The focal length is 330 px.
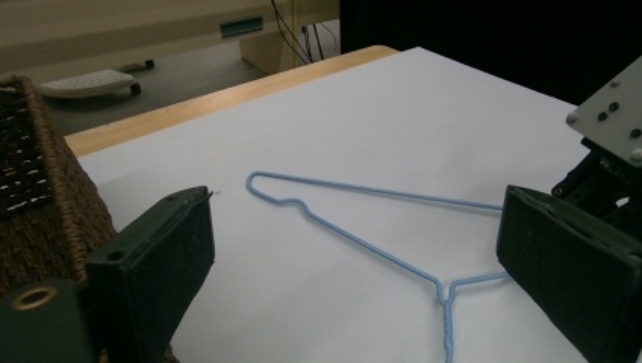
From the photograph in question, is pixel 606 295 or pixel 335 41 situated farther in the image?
pixel 335 41

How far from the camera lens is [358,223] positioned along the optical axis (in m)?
0.312

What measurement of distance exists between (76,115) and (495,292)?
6.074 ft

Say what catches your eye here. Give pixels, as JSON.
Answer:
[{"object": "hanger", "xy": [371, 247]}]

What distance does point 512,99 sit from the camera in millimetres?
507

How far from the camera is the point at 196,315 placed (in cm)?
24.0

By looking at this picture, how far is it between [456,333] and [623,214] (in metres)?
0.136

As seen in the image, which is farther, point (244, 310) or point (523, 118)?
point (523, 118)

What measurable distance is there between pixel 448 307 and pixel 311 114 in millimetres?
306

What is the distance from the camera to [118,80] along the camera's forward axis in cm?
160.6

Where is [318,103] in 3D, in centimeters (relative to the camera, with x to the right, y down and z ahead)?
(-0.4, -11.5, 48.3)

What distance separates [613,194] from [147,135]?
1.537 feet

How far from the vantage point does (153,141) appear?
40.4 centimetres

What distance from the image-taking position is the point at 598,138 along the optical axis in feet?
0.666

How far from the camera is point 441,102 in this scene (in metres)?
0.495

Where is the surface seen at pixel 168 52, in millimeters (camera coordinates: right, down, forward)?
(-640, -543, 1369)

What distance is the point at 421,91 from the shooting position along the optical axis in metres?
0.520

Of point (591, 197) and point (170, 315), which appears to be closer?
point (170, 315)
